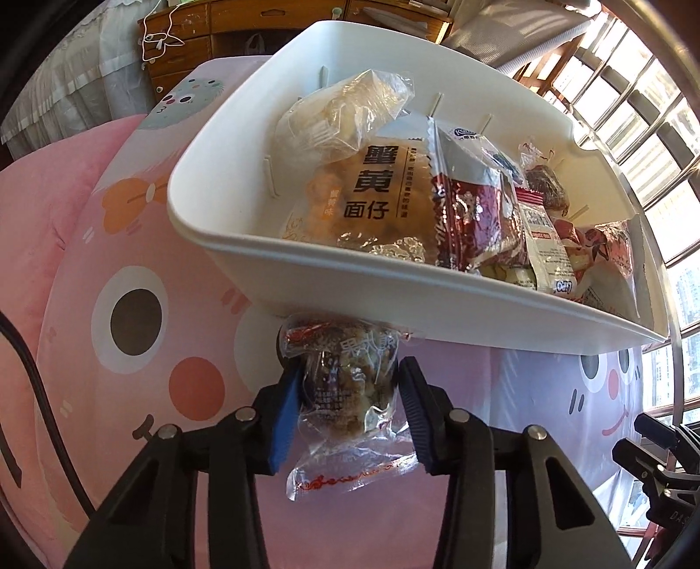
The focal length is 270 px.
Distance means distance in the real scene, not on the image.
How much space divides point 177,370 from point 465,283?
14.1 cm

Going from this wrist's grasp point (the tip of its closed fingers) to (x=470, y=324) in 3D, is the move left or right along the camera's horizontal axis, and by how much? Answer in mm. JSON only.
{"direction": "right", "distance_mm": 50}

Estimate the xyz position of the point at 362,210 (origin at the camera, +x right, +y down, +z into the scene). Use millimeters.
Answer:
(6, -36, 110)

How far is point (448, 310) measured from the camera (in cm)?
8.5

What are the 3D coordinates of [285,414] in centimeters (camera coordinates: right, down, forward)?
(-2.1, 3.9, 8.3)

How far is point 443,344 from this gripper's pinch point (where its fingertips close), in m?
0.059

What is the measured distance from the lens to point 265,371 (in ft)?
0.426

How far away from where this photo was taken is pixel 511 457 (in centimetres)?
6.1

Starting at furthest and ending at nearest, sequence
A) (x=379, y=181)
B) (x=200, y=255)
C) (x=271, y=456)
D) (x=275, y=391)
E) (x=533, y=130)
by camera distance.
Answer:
1. (x=533, y=130)
2. (x=200, y=255)
3. (x=379, y=181)
4. (x=275, y=391)
5. (x=271, y=456)

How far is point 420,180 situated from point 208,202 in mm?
88

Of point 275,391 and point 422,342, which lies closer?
point 275,391

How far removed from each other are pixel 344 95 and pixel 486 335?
14.3cm

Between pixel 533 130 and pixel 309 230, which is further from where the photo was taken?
pixel 533 130

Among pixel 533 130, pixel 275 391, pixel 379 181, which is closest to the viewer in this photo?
pixel 275 391

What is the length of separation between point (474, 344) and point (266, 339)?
0.118 metres

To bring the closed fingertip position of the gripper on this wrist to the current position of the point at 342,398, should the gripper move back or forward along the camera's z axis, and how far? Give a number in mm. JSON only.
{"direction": "back", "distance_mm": 30}

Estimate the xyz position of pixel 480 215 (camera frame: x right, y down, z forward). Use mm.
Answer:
(41, -25, 74)

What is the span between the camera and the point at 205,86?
0.210 metres

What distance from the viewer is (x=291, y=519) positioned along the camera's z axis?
0.340 feet

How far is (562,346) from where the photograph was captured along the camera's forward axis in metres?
0.131

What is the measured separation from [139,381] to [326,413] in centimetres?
11.1

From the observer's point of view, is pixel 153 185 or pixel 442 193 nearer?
pixel 442 193

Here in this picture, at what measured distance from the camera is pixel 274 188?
150mm

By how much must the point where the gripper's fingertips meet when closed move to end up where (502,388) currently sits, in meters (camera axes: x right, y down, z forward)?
(0.100, 0.024, 0.016)

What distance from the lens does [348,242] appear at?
10.9 cm

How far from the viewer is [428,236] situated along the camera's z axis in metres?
0.099

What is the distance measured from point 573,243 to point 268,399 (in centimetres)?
19.5
